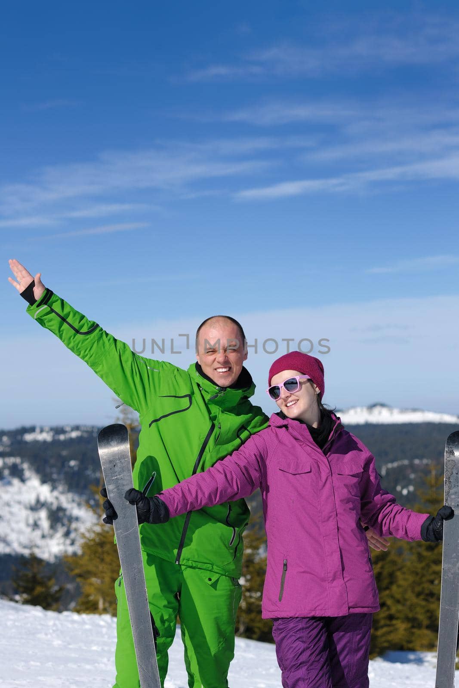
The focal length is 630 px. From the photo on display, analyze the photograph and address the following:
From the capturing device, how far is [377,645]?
68.8 feet

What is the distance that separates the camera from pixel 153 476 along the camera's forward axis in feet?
10.2

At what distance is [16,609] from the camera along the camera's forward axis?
949 cm

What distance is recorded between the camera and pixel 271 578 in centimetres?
283

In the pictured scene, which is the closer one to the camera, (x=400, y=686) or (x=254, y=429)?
(x=254, y=429)

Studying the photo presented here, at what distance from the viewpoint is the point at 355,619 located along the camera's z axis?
108 inches

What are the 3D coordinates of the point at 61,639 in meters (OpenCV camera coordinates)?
(-2.09, 3.68, 7.79)

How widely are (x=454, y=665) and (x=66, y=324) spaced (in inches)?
99.8

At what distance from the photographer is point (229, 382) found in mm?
3197

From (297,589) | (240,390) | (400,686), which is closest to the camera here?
(297,589)

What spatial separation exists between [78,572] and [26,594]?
5066 mm

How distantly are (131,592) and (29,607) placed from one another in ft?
25.6

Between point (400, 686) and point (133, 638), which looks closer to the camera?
point (133, 638)

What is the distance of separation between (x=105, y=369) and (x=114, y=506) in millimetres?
748

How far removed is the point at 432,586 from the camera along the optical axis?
73.8ft

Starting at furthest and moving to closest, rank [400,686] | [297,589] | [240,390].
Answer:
[400,686], [240,390], [297,589]

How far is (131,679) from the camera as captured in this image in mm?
3076

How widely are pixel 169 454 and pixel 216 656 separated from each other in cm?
104

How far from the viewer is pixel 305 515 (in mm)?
2773

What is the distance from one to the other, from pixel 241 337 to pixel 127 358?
2.01ft

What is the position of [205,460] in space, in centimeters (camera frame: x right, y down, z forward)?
(-12, 58, 310)

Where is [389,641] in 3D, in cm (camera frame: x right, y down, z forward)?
(558, 1036, 2175)
